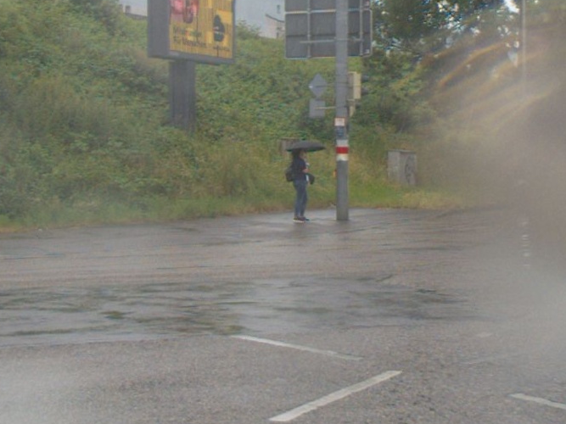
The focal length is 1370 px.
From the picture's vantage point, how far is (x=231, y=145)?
3329 centimetres

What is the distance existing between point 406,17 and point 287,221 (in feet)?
61.0

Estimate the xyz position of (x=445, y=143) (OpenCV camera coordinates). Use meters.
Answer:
(6.57, -2.62, 55.21)

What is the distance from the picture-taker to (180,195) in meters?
30.9

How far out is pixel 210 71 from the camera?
44410 millimetres

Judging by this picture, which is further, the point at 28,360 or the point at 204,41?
the point at 204,41

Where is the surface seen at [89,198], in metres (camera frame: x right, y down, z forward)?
(-4.10, -0.27, 29.37)

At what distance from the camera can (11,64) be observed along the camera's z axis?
33352 millimetres

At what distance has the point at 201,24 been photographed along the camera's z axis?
119 ft

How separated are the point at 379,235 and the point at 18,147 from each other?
336 inches

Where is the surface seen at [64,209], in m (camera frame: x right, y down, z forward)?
(-4.46, -0.05, 28.25)

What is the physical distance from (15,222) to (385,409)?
2076 cm

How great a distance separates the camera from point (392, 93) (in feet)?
179

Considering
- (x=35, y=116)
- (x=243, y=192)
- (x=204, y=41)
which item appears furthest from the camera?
(x=204, y=41)

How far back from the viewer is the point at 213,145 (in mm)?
33971

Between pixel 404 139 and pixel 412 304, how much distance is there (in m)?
39.7

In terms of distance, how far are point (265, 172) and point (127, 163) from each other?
4422 millimetres

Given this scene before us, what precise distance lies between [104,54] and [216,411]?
106ft

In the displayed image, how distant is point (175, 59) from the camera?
36026mm

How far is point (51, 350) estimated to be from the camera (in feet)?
32.0

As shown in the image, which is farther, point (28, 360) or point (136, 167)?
point (136, 167)

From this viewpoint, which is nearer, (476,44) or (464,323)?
(464,323)

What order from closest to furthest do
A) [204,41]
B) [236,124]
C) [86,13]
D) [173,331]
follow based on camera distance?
[173,331]
[204,41]
[236,124]
[86,13]
